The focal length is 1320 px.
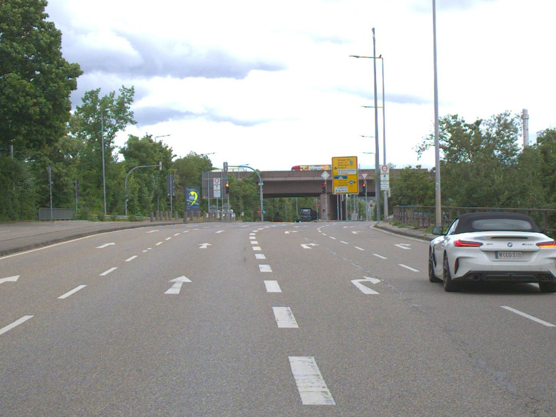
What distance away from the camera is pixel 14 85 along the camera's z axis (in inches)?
3060

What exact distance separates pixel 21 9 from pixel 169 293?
2239 inches

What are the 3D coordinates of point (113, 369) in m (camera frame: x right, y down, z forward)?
(-1.50, 1.46, 12.06)

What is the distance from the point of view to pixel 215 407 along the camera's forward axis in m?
9.89

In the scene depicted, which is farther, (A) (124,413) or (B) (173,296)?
(B) (173,296)

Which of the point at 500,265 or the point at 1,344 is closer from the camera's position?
the point at 1,344

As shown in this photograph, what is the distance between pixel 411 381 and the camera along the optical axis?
37.1 ft

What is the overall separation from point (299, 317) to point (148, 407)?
7.70 metres

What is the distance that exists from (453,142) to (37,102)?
28996 millimetres

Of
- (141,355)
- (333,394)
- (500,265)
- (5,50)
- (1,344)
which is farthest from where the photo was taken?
(5,50)

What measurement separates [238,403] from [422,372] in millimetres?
2438

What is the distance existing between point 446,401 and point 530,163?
47.0 metres

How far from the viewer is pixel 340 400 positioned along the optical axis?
33.6 feet

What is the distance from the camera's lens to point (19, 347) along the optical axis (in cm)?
1379

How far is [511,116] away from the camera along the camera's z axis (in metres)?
57.3

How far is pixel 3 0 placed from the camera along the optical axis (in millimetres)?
77454

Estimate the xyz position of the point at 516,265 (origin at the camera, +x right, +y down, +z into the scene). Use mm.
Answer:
(3677, 872, 20369)

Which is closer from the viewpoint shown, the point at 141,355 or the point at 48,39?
the point at 141,355

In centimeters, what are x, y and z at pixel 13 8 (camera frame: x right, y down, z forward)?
(-1533, -1150, 7664)

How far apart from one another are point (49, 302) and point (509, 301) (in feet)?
23.0

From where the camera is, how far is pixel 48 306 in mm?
18983

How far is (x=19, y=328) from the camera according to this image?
15947 mm

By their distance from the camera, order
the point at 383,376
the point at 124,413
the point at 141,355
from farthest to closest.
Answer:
1. the point at 141,355
2. the point at 383,376
3. the point at 124,413
